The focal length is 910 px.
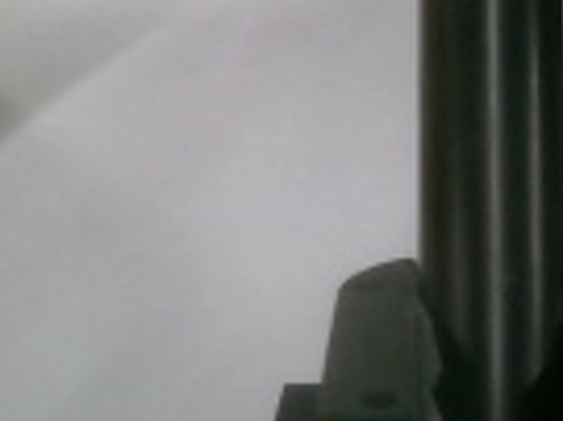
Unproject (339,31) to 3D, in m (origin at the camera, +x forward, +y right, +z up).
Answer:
(0.309, 0.021, 0.060)

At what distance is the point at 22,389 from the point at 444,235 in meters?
0.134

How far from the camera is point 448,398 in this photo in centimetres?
8.3

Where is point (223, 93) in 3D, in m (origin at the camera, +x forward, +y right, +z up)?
(0.277, -0.016, 0.034)

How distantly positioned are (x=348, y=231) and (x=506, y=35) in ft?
0.513

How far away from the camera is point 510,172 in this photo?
81 millimetres

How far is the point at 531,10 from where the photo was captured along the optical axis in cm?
8.3

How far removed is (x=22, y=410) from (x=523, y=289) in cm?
13.5

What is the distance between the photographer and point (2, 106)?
262mm

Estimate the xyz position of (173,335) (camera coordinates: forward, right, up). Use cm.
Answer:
(20.7, -2.4, -2.8)

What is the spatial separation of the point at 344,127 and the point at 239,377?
9.7cm

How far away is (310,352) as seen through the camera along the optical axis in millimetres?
206

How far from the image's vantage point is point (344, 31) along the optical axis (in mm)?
310

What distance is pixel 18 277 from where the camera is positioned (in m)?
0.216

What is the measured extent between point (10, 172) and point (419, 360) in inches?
7.15

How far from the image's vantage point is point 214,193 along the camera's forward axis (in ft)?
0.797

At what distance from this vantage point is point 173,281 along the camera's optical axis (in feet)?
0.720
